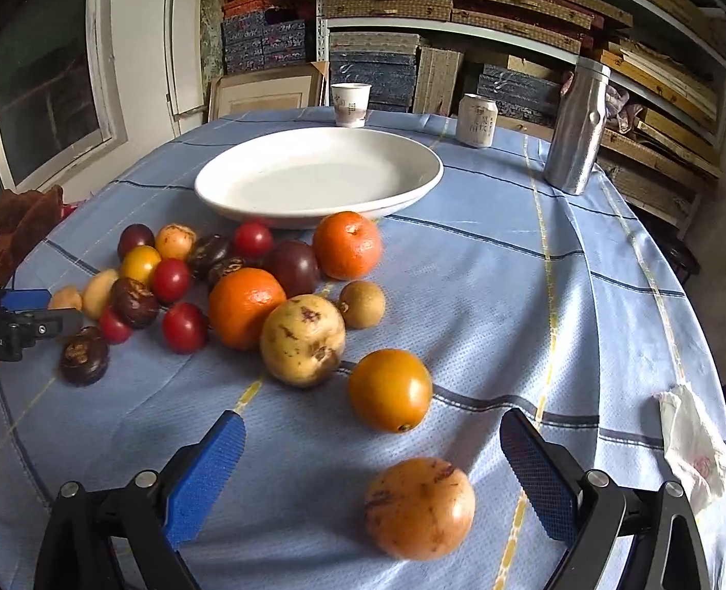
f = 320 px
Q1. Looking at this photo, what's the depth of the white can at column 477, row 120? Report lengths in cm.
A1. 43 centimeters.

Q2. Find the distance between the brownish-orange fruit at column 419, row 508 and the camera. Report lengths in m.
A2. Somewhere near 0.09 meters.

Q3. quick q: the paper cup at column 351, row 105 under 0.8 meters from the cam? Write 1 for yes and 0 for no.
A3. 1

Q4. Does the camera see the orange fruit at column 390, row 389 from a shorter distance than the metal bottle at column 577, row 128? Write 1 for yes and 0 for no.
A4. 1

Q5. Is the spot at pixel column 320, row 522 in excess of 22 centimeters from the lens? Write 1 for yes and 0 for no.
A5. 0

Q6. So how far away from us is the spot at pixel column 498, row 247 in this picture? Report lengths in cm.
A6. Roughly 26 centimeters.

